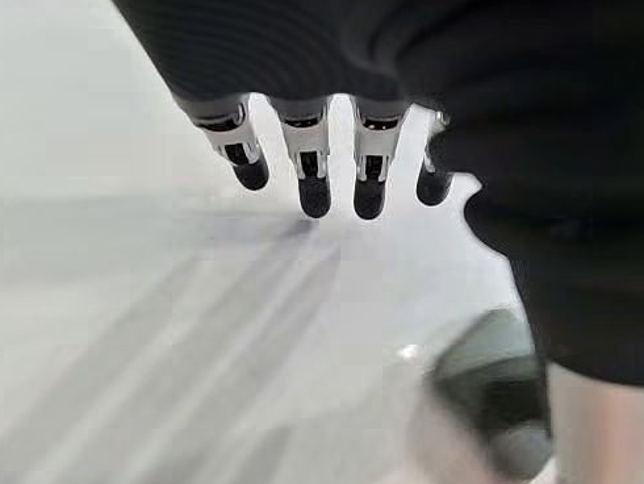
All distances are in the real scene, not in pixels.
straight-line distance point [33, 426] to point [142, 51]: 215 millimeters
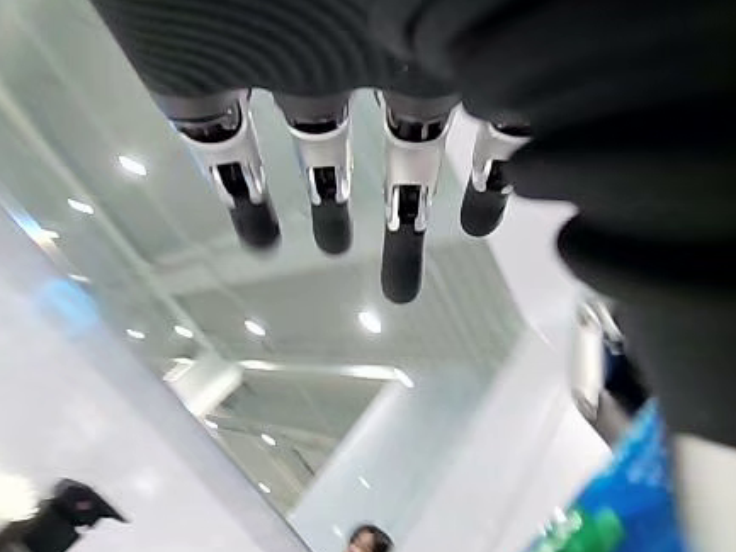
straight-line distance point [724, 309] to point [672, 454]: 48 millimeters
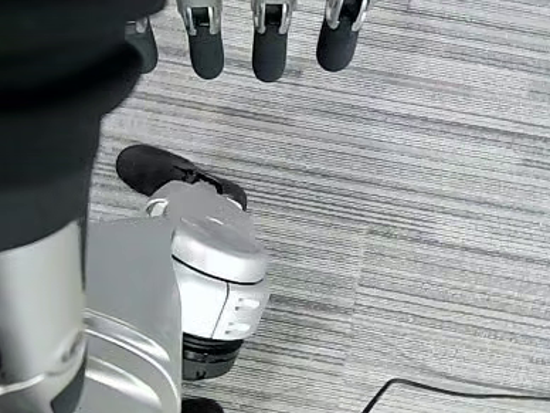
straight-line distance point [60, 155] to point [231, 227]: 302 millimeters
